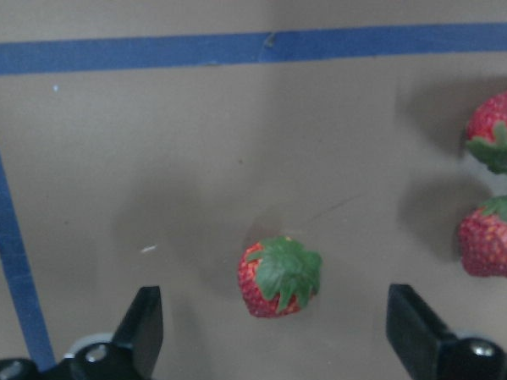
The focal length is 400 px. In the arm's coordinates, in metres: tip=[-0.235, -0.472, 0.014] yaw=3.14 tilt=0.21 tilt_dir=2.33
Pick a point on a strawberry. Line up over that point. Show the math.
Strawberry: at (278, 272)
Going straight down, the gripper lands at: (273, 298)
Gap right in the picture ≈ -0.001 m
Gap up in the picture ≈ 0.020 m
Picture right, in the arm's axes = (cos(yaw), sin(yaw)) = (cos(3.14), sin(3.14)) = (-1.000, 0.002)
Picture up, in the arm's axes = (-sin(yaw), cos(yaw)) = (-0.002, -1.000)
Move = gap right × picture right + gap up × picture up = -0.001 × (-1.000, 0.002) + 0.020 × (-0.002, -1.000) = (0.001, -0.020) m
Target = tip + move = (-0.235, -0.472) + (0.001, -0.020) = (-0.234, -0.492) m
Distance to move = √(0.001² + (-0.020)²) = 0.02002 m
Lined up to begin with (within 0.02 m)? 0.02002 ≥ 0.02, so no
